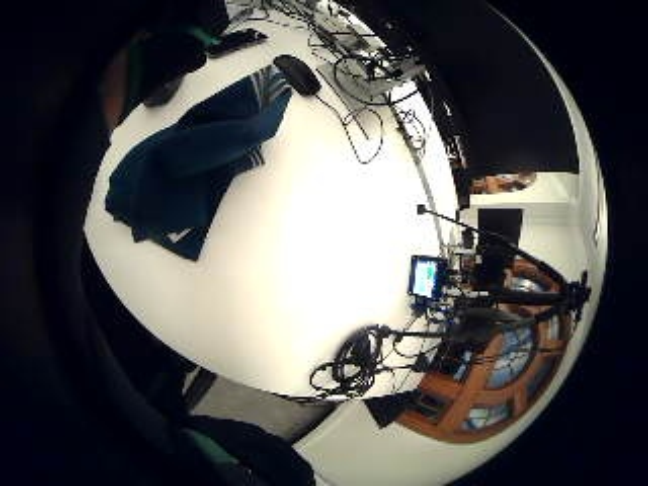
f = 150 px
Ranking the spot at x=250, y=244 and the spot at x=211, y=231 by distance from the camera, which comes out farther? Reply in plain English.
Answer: The spot at x=250, y=244 lies farther out.
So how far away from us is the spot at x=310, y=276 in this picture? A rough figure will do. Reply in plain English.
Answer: 23cm.
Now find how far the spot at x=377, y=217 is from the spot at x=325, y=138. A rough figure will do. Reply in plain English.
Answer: I'd say 20cm.
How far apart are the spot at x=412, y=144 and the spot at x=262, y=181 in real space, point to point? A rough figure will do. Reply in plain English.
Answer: Estimated: 52cm.
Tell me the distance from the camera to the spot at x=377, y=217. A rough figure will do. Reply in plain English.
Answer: 33cm, roughly.
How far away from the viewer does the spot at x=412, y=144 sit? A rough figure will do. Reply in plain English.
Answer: Close to 44cm.
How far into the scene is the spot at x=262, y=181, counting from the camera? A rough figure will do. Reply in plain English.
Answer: The spot at x=262, y=181 sits about 18cm away.
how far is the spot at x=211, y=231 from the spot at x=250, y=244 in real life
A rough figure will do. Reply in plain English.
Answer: Just about 5cm.
